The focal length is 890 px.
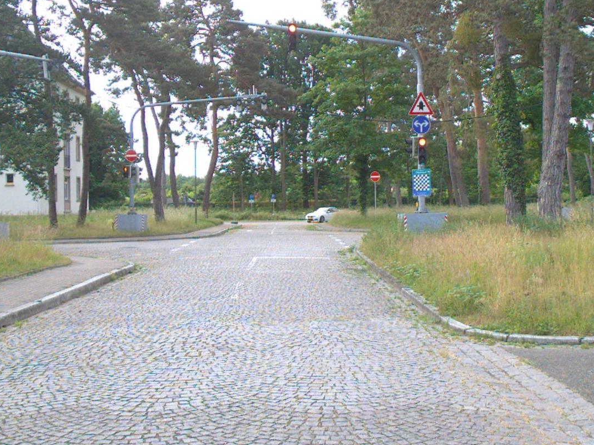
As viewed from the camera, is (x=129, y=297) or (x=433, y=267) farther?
(x=129, y=297)

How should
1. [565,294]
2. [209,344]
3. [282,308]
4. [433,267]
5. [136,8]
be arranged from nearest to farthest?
1. [209,344]
2. [565,294]
3. [282,308]
4. [433,267]
5. [136,8]

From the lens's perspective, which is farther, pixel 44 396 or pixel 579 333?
pixel 579 333

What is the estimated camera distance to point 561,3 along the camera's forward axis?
25408 mm

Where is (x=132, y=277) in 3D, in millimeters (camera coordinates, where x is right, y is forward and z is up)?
(-3807, 20887, -1216)

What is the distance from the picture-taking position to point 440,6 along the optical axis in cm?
2905

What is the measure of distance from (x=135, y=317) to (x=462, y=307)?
182 inches

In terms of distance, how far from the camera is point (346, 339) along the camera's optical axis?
1009 centimetres

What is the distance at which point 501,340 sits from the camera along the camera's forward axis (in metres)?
10.6

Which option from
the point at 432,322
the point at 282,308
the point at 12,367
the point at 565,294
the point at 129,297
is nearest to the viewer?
the point at 12,367

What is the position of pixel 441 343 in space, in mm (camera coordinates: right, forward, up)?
(1626, 10064, -1306)

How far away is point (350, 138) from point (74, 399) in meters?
50.4

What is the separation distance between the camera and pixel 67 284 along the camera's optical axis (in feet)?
57.5

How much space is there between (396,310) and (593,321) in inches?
147

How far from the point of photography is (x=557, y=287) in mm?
11497

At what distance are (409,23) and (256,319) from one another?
2243 cm

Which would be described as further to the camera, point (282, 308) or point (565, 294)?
point (282, 308)

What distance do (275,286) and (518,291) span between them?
19.9 feet

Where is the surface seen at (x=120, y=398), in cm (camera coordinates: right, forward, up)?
(-141, 721, -134)

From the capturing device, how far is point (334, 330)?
10679mm

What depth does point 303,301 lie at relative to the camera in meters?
14.3

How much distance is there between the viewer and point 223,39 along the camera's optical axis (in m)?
70.1

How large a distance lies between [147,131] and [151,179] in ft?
9.10
